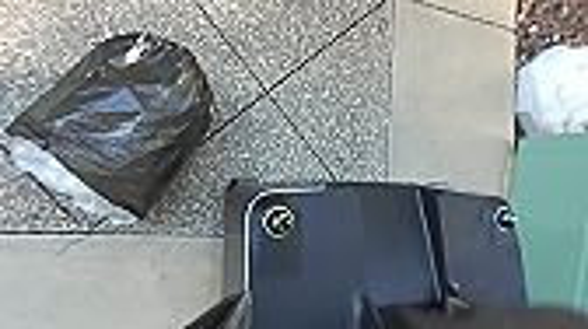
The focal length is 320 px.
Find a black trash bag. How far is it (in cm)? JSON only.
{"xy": [120, 120], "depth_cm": 58.6}
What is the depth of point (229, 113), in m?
0.839
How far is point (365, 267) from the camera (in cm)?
66.0
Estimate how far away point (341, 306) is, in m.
0.596
